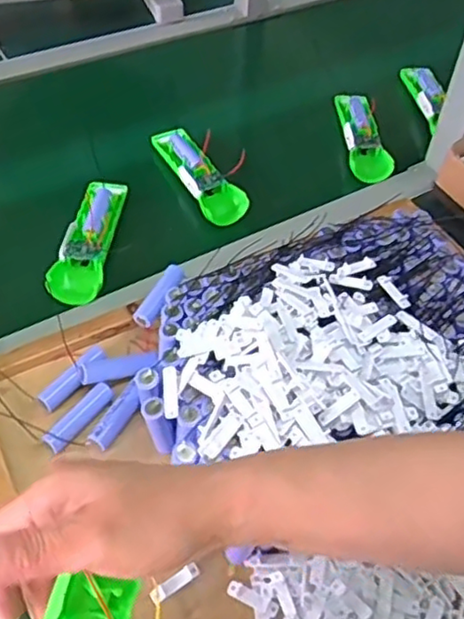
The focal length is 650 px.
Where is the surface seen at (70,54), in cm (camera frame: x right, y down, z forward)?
(-25.6, -40.5, 99.5)

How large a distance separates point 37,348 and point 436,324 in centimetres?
34.4

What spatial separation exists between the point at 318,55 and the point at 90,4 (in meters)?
0.425

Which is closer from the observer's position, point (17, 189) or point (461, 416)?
point (461, 416)

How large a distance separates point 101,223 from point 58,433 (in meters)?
0.236

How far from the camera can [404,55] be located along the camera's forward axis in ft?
3.489

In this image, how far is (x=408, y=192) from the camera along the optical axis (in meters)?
0.766

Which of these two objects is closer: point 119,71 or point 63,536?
point 63,536

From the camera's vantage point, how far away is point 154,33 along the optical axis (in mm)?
967

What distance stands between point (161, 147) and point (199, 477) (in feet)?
1.744

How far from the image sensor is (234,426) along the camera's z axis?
1.569ft

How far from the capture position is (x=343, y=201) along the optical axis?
2.552ft

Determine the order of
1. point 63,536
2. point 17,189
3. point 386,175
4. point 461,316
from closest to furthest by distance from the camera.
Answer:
1. point 63,536
2. point 461,316
3. point 386,175
4. point 17,189

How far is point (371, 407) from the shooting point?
485mm

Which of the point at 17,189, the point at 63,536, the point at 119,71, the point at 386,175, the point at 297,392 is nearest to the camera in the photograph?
the point at 63,536

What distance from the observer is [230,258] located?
59.1 cm

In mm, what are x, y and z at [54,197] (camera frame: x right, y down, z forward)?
(-300, -192, 1087)

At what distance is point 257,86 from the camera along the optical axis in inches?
43.79

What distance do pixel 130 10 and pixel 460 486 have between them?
100.4cm

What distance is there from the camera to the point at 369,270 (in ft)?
1.896

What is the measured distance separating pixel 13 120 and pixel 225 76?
358mm

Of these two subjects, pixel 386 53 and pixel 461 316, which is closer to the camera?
pixel 461 316

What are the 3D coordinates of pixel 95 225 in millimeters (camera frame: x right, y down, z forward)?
(-141, -87, 664)
